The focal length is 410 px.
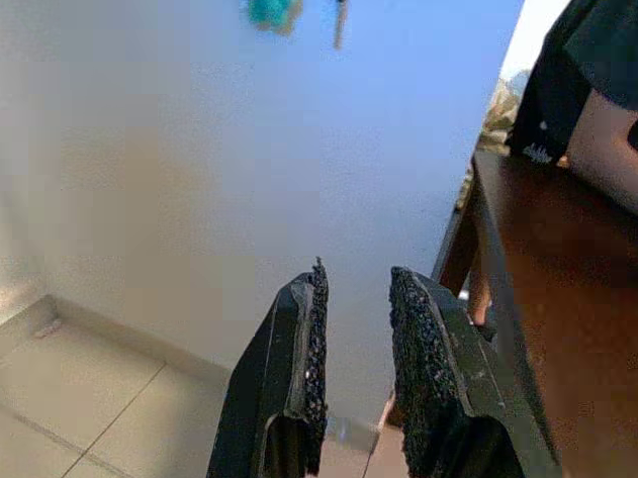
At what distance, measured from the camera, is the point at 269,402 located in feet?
0.225

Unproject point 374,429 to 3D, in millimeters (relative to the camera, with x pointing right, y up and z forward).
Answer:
(106, -366, 785)

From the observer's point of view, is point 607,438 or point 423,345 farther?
point 607,438

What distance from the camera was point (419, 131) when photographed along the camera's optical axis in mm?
499

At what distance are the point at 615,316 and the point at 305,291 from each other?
334 mm

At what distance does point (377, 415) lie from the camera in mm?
765

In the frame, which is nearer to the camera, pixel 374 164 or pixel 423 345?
pixel 423 345

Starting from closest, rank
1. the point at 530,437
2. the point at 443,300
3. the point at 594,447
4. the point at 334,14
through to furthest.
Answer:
the point at 530,437, the point at 443,300, the point at 594,447, the point at 334,14

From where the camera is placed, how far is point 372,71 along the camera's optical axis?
18.85 inches

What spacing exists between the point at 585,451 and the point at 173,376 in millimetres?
833

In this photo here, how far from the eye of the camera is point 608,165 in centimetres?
48.6

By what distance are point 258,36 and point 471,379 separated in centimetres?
51.8

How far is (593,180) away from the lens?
513 millimetres

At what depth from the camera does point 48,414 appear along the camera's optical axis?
35.29 inches

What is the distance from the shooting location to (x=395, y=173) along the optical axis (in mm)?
534

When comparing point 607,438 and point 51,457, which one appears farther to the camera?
point 51,457

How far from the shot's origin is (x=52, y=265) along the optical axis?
2.883 ft

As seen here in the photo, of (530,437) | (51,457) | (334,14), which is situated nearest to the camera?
(530,437)

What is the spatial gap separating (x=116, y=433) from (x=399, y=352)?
98.6cm

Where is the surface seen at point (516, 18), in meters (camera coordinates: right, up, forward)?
(0.202, 0.225, 0.414)

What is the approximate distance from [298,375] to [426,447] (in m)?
0.026

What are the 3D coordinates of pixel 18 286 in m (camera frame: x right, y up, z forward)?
(-0.687, -0.109, 0.935)

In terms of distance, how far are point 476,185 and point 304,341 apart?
51.1 centimetres
